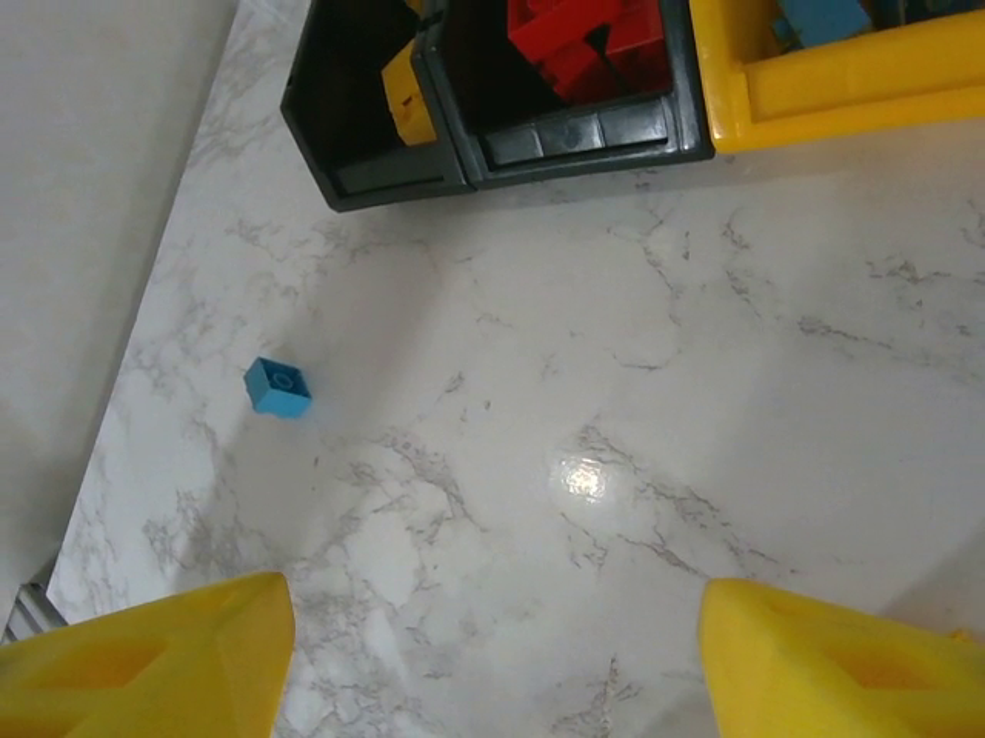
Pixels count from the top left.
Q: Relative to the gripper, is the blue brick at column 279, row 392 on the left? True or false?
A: True
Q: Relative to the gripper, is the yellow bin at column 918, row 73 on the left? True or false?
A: False
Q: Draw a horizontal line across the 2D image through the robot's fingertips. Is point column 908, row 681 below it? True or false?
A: True.
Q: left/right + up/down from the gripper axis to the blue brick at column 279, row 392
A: Shift 13.6 centimetres left and 9.5 centimetres down.
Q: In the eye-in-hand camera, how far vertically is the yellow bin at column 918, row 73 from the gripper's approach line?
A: Shift 7.9 centimetres up to line up.
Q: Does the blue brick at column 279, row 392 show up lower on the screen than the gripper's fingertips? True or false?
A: False.
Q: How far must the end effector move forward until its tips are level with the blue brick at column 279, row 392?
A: Still 26.5 centimetres.
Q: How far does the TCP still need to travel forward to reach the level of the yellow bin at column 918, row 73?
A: It's 13.1 centimetres.
